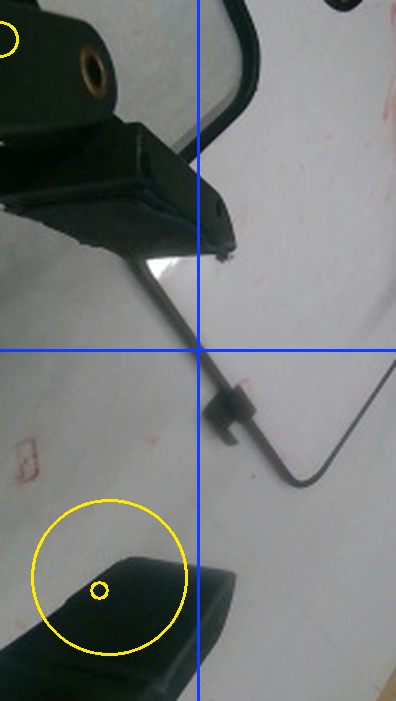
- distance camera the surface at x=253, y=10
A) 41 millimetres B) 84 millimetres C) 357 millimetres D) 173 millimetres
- D
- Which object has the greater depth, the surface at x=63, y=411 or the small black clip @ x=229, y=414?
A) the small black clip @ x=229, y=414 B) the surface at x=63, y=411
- A
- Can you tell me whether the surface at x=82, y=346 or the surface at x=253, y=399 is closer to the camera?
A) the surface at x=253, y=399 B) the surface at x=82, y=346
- B
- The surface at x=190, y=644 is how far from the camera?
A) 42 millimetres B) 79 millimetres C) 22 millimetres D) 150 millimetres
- B
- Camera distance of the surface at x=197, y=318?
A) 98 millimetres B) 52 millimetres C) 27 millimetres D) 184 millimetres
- D
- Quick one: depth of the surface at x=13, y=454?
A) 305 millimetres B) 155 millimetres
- B
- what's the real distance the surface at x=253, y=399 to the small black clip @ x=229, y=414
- 13 millimetres.
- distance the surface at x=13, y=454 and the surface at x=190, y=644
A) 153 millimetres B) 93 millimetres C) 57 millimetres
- B
